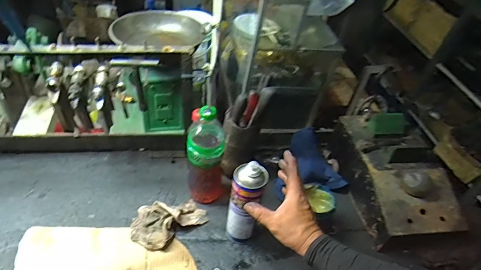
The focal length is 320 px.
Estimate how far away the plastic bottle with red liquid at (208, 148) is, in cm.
72.7
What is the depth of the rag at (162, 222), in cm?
75.0
